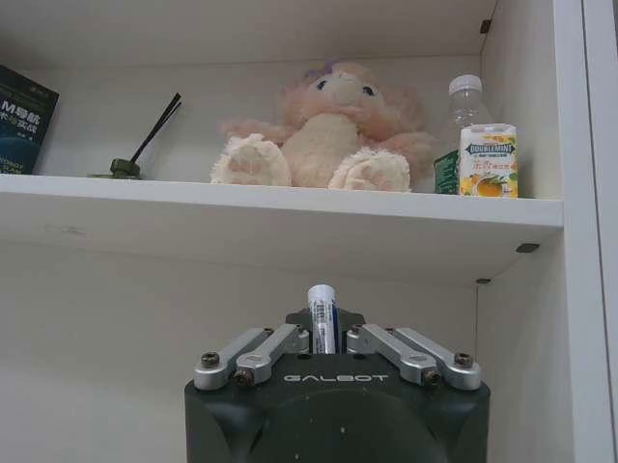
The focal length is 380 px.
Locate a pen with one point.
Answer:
(323, 316)

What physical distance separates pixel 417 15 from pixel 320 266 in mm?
324

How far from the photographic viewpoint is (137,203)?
283 mm

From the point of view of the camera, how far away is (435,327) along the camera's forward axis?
41.9 cm

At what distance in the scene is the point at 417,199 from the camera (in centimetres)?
23.2

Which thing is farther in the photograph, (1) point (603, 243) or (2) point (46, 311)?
(2) point (46, 311)

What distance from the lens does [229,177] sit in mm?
301

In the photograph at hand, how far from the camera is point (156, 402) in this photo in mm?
456

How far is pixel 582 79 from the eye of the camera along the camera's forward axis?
0.23 m

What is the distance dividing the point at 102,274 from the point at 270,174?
345 millimetres

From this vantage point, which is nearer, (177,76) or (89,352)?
(89,352)

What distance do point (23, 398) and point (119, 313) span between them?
17.0 centimetres

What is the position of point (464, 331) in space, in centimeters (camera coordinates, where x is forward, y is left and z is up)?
(40.9, -17.5, -10.5)

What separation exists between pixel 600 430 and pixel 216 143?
49.9 cm

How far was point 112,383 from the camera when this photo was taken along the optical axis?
475 mm

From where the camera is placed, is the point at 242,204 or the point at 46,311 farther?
the point at 46,311

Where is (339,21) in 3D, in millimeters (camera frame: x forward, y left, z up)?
(475, -45, 271)

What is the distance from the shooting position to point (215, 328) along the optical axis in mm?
466
